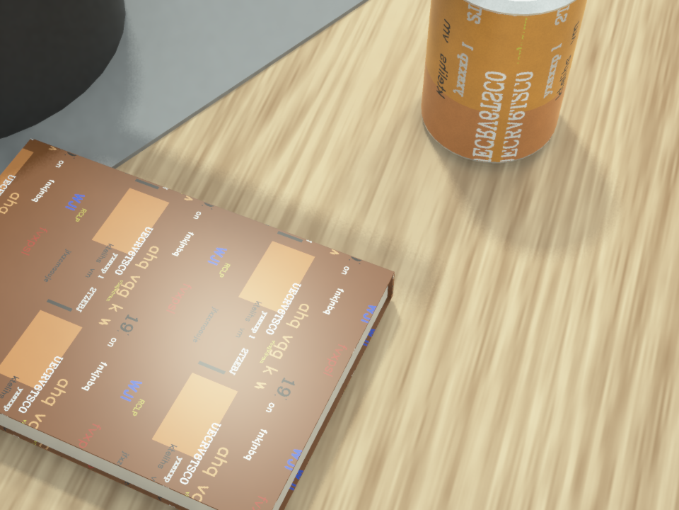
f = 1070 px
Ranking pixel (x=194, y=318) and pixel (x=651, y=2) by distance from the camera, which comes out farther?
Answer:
pixel (x=651, y=2)
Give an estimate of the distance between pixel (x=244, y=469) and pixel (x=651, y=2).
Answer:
39 cm
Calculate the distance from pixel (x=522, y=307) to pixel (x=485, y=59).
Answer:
12 cm
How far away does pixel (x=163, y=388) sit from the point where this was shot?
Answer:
46 cm
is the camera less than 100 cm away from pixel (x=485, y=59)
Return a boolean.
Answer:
true
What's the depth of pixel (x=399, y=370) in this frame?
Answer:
50 cm
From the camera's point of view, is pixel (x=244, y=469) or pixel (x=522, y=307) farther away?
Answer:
pixel (x=522, y=307)
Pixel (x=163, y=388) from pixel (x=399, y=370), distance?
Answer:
11 cm
